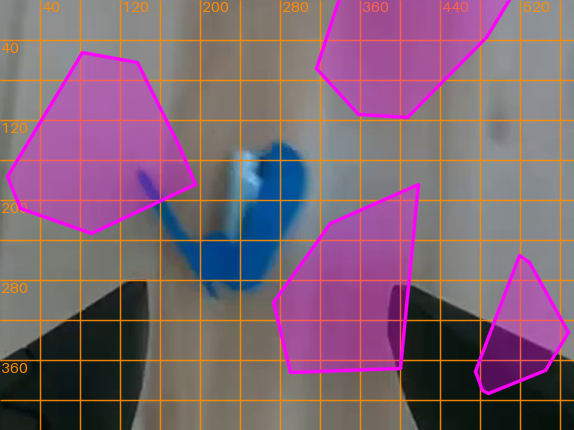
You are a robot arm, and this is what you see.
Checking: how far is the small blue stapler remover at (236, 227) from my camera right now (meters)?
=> 0.140 meters
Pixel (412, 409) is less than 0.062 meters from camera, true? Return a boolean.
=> false
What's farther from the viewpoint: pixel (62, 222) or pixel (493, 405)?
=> pixel (62, 222)
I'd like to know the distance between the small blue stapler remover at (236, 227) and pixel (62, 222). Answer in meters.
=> 0.049 meters
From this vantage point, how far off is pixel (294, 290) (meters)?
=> 0.154 meters
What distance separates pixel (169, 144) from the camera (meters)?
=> 0.149 meters
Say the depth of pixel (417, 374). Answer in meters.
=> 0.097 meters
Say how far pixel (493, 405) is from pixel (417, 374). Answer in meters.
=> 0.021 meters
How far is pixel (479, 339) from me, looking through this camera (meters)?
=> 0.084 meters
